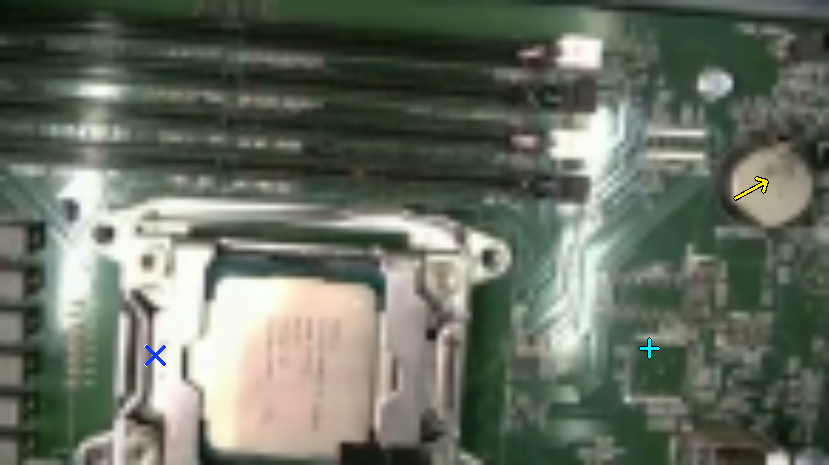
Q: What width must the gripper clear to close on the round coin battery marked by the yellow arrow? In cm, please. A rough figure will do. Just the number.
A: 2
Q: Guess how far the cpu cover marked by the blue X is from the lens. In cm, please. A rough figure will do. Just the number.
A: 18
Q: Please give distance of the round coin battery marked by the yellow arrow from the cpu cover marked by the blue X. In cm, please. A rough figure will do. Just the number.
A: 15
